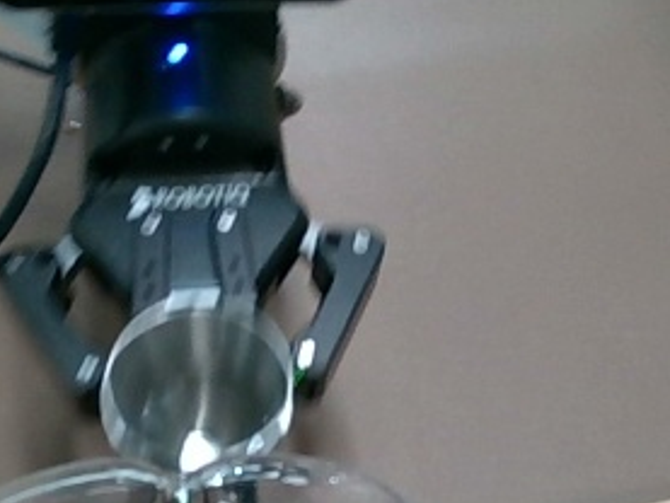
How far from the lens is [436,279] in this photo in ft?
1.442

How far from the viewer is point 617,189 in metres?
0.473

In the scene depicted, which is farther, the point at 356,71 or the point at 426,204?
the point at 356,71

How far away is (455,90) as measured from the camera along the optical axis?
52.2 cm

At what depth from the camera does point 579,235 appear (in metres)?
0.455

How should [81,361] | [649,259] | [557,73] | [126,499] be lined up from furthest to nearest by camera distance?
[557,73] > [649,259] > [81,361] > [126,499]

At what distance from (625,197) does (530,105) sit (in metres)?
0.077

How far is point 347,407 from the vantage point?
396mm

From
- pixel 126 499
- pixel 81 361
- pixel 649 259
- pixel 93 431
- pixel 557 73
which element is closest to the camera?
pixel 126 499

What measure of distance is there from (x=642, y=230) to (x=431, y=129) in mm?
120

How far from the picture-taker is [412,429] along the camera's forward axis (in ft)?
1.278

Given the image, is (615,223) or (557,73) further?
(557,73)

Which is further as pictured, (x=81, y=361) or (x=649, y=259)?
(x=649, y=259)

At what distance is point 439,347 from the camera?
41.6 centimetres

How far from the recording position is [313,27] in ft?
1.834

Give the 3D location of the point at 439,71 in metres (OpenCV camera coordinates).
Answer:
(0.057, -0.099, 0.532)

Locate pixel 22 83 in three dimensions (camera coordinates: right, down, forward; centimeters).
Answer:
(-17.8, -9.5, 53.5)

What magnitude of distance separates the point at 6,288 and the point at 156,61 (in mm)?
81

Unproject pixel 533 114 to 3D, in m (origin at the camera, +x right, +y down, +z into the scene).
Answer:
(0.105, -0.072, 0.509)

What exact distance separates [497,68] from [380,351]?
0.655ft

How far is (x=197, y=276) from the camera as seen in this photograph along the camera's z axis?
250 millimetres

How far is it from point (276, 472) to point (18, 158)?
0.376m

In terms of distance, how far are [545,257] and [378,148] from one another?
0.106 meters
